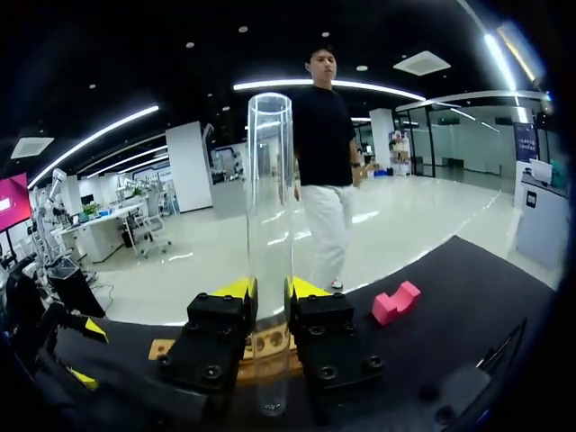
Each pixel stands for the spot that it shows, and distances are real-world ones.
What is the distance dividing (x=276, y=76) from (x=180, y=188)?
3568 millimetres

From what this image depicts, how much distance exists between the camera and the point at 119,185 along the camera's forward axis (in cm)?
334.7

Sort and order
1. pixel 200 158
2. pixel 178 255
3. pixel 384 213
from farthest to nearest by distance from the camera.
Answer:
pixel 200 158 > pixel 384 213 > pixel 178 255

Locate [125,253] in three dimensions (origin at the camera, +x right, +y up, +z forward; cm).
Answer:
(-268.6, -78.0, 253.3)

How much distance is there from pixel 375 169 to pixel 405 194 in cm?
225.1

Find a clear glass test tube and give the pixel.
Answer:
(270, 216)

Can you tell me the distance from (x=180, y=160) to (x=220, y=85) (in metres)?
2.19

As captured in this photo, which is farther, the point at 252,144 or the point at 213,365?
the point at 252,144

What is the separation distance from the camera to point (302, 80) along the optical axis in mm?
3321

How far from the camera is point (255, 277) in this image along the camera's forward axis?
8.8 centimetres

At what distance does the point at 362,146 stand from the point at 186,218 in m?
5.87

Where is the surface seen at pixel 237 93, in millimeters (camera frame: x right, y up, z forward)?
(-876, 2590, 3598)

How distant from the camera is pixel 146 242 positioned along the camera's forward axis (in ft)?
8.73

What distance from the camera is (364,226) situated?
8.279 feet

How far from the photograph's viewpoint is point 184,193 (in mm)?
4550

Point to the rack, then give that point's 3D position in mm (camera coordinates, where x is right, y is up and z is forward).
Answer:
(163, 346), at (-138, -168, 155)

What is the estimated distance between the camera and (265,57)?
2458 mm

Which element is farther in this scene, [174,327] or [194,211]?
[194,211]

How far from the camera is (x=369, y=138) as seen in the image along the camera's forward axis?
5688 mm

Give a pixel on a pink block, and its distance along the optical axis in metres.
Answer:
(396,303), 0.237 metres
